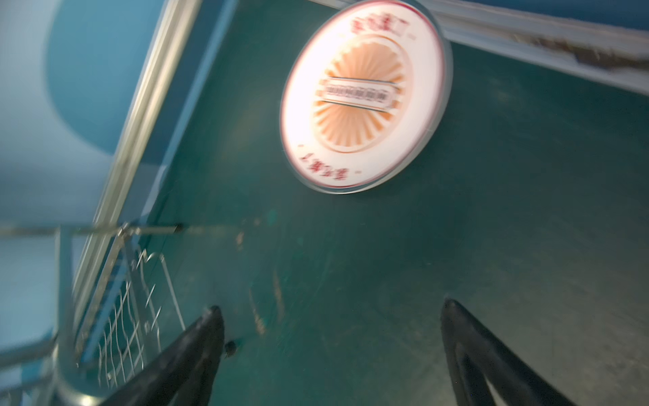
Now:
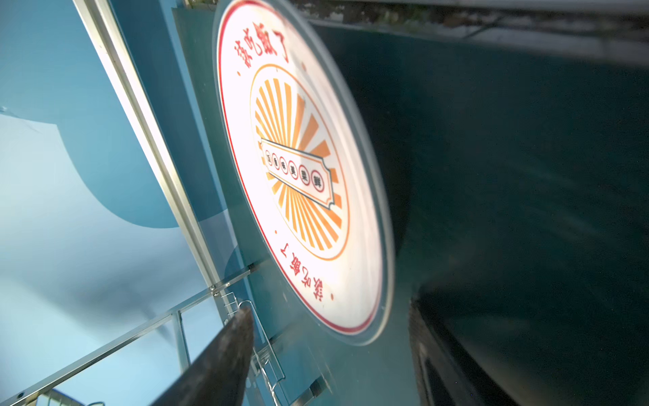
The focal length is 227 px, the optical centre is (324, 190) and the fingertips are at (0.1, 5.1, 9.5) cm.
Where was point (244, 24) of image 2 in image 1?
[375, 11]
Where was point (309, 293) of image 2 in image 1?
[329, 179]
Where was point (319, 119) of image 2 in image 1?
[406, 63]
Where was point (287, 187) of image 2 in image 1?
[341, 107]
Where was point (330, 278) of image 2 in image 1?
[359, 163]
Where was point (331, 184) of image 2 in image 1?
[396, 96]
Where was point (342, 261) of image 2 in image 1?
[380, 144]
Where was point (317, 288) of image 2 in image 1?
[340, 174]
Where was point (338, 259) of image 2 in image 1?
[376, 145]
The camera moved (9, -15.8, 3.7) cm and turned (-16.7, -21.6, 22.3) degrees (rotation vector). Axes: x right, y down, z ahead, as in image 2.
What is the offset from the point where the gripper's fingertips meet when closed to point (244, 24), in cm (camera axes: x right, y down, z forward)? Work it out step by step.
In image 1: (375, 11)
Lens distortion: small, but non-square pixels can throw off triangulation
Estimated depth ≈ 11.6 cm
Right of the camera ≈ -4.1 cm
Down from the camera ≈ -7.9 cm
Offset = (right, down, depth) − fingertips = (-4.1, -7.9, 11.6) − (0.1, 5.1, 9.5) = (-4.2, -13.0, 2.1) cm
Between the fingers? no
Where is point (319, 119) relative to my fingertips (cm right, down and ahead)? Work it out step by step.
In image 1: (406, 63)
Lens distortion: small
Corrected for the turn = (406, 63) rotated by (16.7, 21.6, -22.3) degrees = (459, -154)
Shift in y = -154 − 119 = -273 px
Pixels from centre = -154 − 190 = -344 px
Depth = (focal length × move down − pixels from centre × move ahead) / shift = (227 × (-15.8) − (-344) × 3.7) / (-273) = (-3586.6 − (-1272.8)) / (-273) = -2313.8 / (-273) = 8.5 cm
Right of the camera ≈ -0.2 cm
Down from the camera ≈ -2.5 cm
Offset = (right, down, depth) − fingertips = (-0.2, -2.5, 8.5) − (0.1, 5.1, 9.5) = (-0.3, -7.6, -1.0) cm
Between the fingers? no
